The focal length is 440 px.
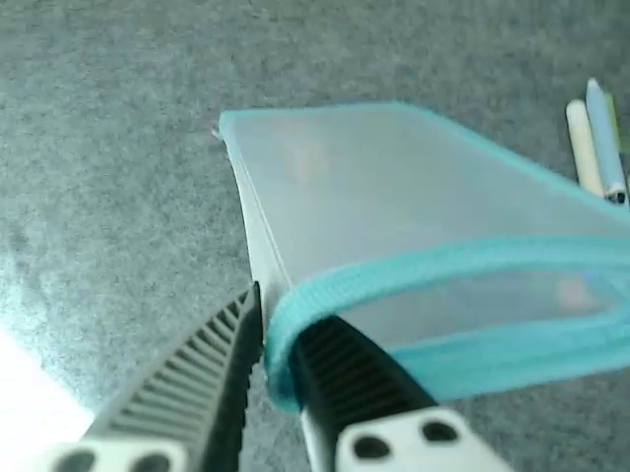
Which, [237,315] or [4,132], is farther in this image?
[4,132]

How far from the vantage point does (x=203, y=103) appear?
28.7 centimetres

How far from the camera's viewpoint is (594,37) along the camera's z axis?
27.3cm

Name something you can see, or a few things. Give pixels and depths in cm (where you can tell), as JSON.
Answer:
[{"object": "grey table", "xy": [109, 147], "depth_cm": 28.5}, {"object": "pouch", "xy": [394, 217]}]

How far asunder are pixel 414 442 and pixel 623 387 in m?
0.226

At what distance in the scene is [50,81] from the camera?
0.299m

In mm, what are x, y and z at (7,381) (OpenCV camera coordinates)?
(-179, 83, 258)

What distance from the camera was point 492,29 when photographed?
0.920ft

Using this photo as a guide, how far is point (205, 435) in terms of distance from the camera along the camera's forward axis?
0.078 m

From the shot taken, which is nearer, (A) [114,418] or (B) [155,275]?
(A) [114,418]

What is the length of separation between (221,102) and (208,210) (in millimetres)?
72

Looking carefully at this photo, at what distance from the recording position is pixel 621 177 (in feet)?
0.832

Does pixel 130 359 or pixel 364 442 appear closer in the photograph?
pixel 364 442

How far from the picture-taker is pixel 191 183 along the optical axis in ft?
0.905

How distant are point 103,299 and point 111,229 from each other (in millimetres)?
43

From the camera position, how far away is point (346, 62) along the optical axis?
28.5cm

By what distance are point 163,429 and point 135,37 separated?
0.968ft

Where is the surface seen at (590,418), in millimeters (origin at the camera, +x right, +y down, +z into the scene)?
(145, 95, 234)
